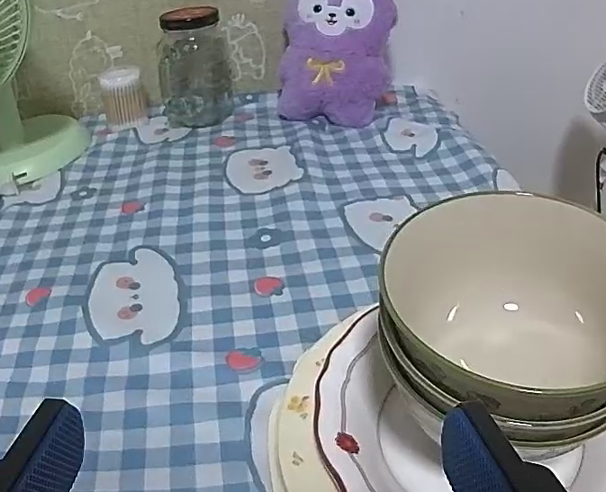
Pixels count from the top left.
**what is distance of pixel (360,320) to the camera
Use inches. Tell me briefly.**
From the lens, pixel (360,320) is about 11.9 in away.

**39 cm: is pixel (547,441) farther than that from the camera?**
no

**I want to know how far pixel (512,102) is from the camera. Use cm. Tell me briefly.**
From the viewpoint of this photo, pixel (512,102) is 79.9 cm away.

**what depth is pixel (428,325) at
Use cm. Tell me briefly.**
Measured from the camera, pixel (428,325) is 24.0 cm away.

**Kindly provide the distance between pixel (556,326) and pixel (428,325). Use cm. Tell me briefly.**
Taking depth into account, pixel (556,326) and pixel (428,325) are 6.6 cm apart.

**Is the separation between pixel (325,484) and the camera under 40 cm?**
yes

